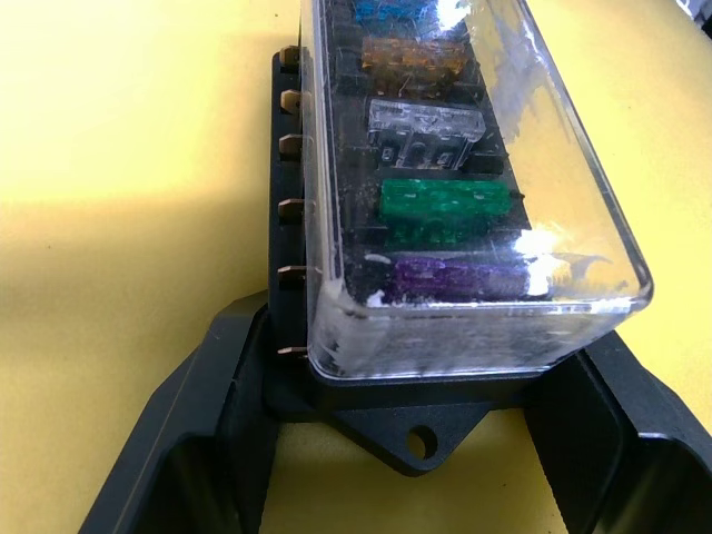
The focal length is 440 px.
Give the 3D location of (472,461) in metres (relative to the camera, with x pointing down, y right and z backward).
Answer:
(0.039, 0.023, -0.084)

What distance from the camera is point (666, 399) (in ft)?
0.201

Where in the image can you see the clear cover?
[467, 324]

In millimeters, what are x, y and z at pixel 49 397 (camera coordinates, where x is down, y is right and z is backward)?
(27, -59, -83)

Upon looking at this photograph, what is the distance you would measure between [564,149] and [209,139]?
9.2 cm

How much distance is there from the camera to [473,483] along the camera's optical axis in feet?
0.270

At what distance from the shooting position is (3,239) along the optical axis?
0.099m

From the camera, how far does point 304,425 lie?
3.33 inches

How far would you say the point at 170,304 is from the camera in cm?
9.5

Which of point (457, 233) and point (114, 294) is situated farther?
point (114, 294)

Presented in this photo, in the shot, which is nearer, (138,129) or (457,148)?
(457,148)

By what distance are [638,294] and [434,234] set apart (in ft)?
0.092

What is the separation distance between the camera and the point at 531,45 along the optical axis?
85 mm

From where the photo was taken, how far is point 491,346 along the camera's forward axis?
64mm

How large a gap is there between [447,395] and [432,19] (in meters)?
0.083

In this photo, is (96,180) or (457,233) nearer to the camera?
(457,233)

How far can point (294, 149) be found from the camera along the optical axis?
94 mm

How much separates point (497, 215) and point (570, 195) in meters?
0.012
